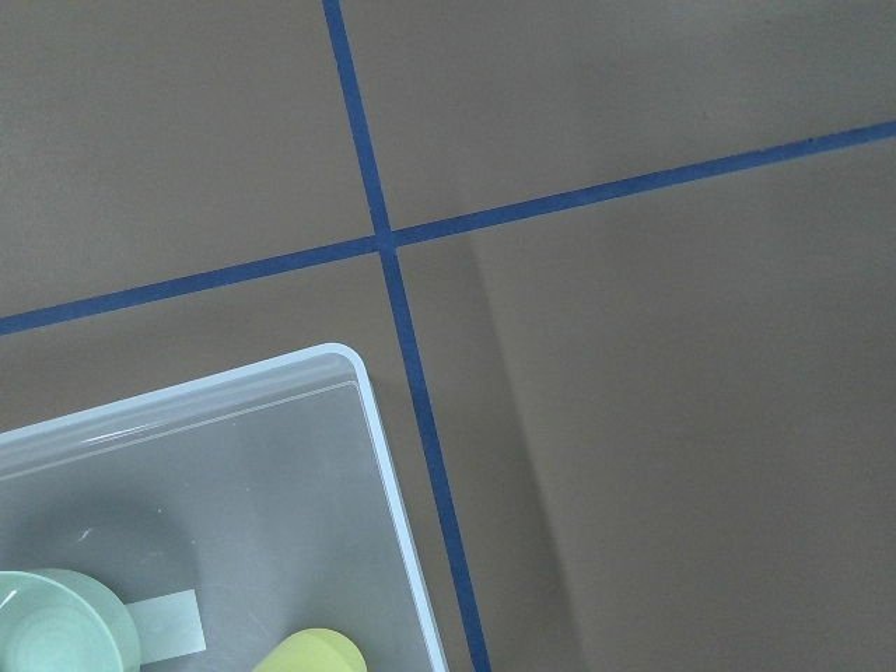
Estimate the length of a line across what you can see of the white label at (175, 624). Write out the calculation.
Real size ≈ 3.6 cm
Edge pixels: (139, 633), (200, 619)
Apparent size = √((200 - 139)² + (633 - 619)²) = 63 px
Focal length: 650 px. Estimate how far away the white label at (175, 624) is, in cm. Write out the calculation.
Depth = focal length × real size / apparent size = 650 × 3.6 / 63 = 37.1 cm
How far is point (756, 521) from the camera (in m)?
0.380
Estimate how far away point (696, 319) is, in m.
0.385
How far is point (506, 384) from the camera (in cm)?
38.1
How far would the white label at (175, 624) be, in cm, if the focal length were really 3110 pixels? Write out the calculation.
Depth = focal length × real size / apparent size = 3110 × 3.6 / 63 = 177.7 cm
